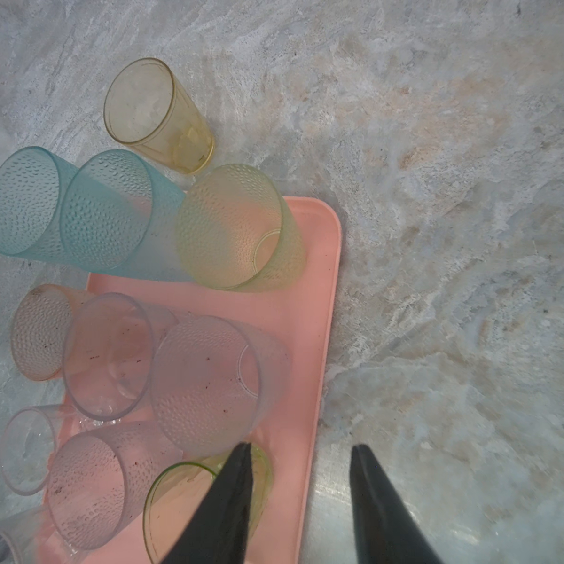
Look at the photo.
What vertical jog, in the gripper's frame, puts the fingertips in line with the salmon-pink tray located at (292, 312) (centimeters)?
The up/down move of the end effector in its own frame that lines it up with the salmon-pink tray located at (292, 312) is 6.3cm down.

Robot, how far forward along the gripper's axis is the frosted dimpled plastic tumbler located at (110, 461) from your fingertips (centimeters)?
The frosted dimpled plastic tumbler located at (110, 461) is 8.8cm ahead.

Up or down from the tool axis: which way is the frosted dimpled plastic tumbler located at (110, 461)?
In the gripper's own frame, pointing straight at the frosted dimpled plastic tumbler located at (110, 461) requires the gripper to move down.

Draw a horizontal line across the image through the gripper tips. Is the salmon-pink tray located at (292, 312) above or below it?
The salmon-pink tray located at (292, 312) appears above the gripper tips in the image.

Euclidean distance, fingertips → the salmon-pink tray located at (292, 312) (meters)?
About 0.191m from the salmon-pink tray located at (292, 312).

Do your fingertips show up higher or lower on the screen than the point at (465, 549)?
The fingertips are higher in the frame.

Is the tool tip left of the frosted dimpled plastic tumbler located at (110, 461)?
no

